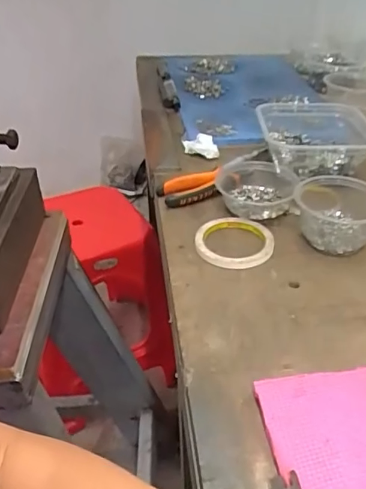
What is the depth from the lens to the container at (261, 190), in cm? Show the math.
Edge pixels: (214, 182), (298, 182)
Physical size parallel to the image plane ≈ 11.5 cm
Size in pixels = 298 - 214 = 84 px
Focal length ≈ 480 px
Depth = focal length * physical size / size in pixels = 480 * 11.5 / 84 = 65.7 cm
